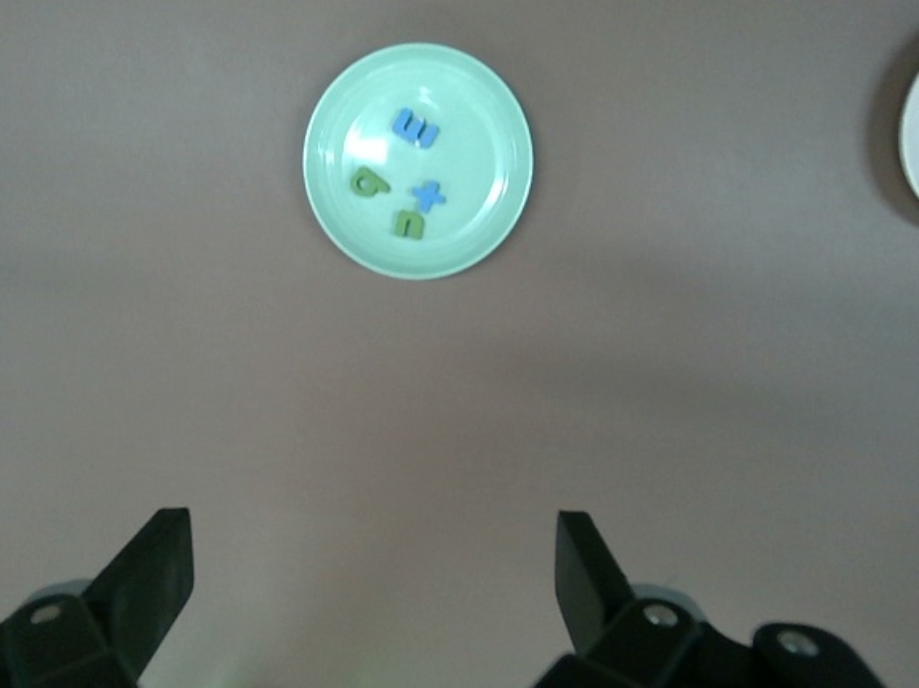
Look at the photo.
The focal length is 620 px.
### How far past the fingertips, in the pointing direction, is the green plate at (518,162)?
39.1 cm.

### What is the lateral distance, with direction, from the gripper tips to the green plate?
Right by 10.2 cm.

### image from the wrist: is it up or down to get on the green plate
Up.

